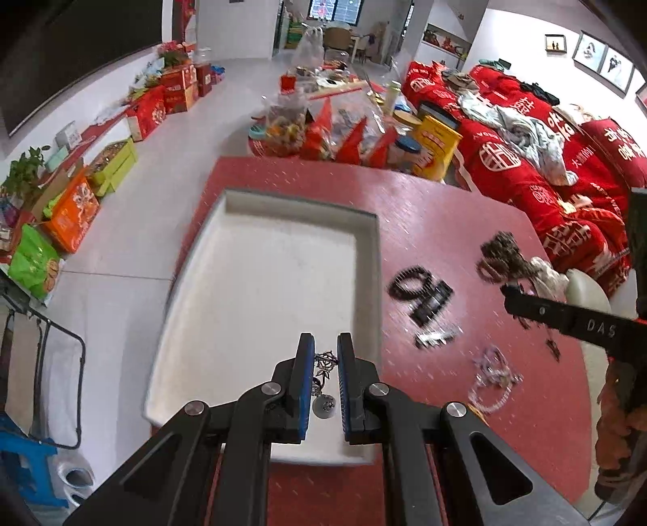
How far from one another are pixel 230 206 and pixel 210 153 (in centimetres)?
131.9

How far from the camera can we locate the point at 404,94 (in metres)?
2.107

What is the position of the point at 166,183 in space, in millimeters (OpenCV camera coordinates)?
(-884, -519, 1107)

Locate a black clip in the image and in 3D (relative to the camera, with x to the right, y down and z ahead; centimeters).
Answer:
[433,302], at (13.9, 3.3, 30.0)

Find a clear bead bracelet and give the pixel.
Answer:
(491, 380)

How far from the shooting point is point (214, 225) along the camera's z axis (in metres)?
0.300

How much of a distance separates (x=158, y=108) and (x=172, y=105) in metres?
0.204

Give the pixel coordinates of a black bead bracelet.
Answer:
(409, 283)

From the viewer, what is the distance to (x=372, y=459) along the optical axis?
17.9cm

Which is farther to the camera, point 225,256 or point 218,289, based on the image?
point 225,256

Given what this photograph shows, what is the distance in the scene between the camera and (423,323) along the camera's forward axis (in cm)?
28.6

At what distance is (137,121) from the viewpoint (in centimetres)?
116.6

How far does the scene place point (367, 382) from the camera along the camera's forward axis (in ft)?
0.278

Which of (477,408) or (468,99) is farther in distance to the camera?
(468,99)

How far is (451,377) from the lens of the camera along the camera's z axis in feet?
0.834

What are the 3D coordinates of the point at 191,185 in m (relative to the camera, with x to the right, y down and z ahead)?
(-0.713, -0.485, 1.119)

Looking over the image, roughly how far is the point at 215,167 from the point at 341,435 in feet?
1.421

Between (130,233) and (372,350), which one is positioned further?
(130,233)

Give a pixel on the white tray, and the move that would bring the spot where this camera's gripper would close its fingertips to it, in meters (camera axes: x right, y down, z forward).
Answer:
[210,263], offset (-0.138, -0.050, 0.145)

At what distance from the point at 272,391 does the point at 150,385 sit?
0.200 metres

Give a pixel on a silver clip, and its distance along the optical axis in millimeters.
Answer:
[437,338], 276 millimeters

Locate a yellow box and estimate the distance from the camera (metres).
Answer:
[435, 148], 0.694 metres

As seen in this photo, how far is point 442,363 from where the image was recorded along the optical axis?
10.36 inches
